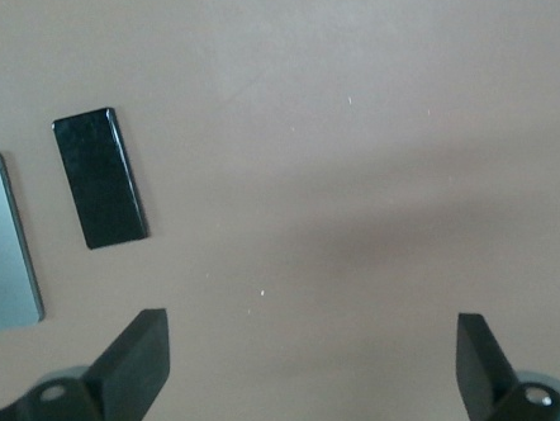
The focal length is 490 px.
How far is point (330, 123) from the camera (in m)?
0.557
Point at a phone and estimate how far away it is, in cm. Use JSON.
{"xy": [89, 137], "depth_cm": 56.2}
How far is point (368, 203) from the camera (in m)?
0.567
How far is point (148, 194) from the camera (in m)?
0.572
